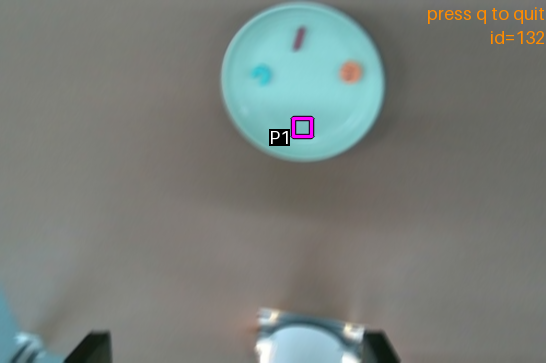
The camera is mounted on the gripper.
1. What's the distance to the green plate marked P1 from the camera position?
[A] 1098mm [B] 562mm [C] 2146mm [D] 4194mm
B
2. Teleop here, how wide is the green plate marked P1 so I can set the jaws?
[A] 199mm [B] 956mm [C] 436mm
A
